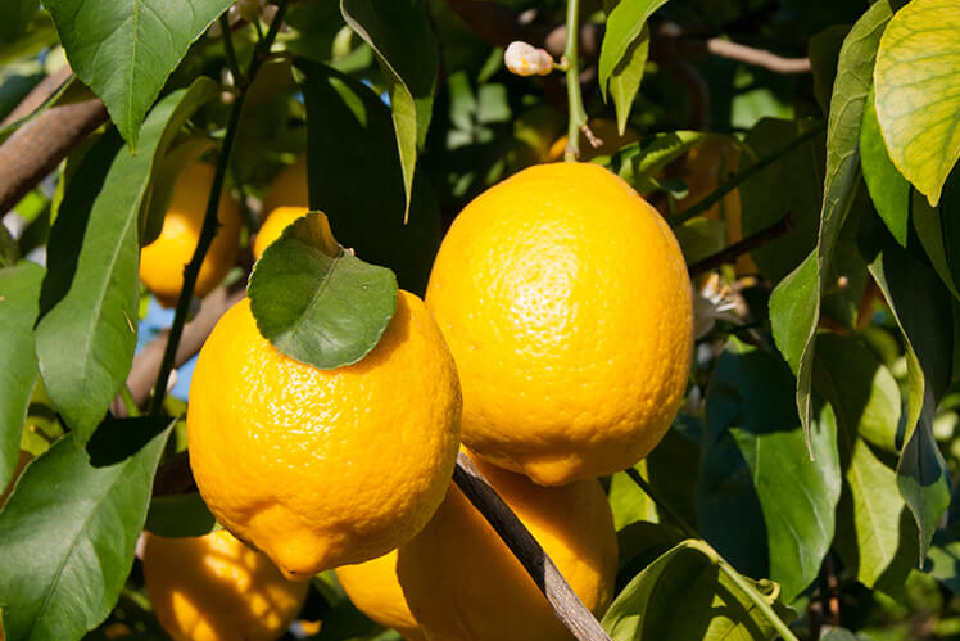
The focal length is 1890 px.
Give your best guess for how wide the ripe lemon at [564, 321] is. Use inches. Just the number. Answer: 2.5
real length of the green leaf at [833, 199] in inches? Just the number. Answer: 4.3
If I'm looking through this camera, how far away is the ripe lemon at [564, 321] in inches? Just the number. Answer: 18.9
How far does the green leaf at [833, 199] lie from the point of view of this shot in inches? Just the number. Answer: 18.8
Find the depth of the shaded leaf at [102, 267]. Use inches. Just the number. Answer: 21.3
